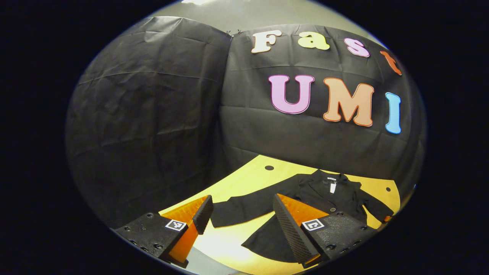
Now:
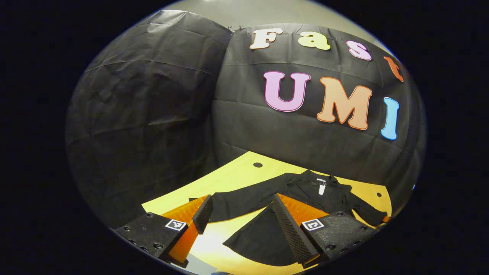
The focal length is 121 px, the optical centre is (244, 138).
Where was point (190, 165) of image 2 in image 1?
[201, 171]
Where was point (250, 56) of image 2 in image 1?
[253, 60]
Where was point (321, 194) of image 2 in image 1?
[332, 192]
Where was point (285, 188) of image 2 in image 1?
[297, 188]
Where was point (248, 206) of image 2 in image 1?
[263, 207]
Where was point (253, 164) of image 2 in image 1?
[265, 167]
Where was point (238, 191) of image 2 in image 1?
[252, 195]
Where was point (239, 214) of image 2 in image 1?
[255, 216]
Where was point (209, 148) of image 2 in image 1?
[219, 153]
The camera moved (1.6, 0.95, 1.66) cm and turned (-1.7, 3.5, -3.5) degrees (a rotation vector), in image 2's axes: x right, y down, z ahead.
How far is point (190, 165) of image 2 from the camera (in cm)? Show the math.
Match in image 1: (201, 171)
Lens distortion: too large to triangulate
Estimated depth ≈ 86.6 cm
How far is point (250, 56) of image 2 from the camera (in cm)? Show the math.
Match in image 1: (253, 60)
Lens distortion: too large to triangulate
Estimated depth ≈ 74.7 cm
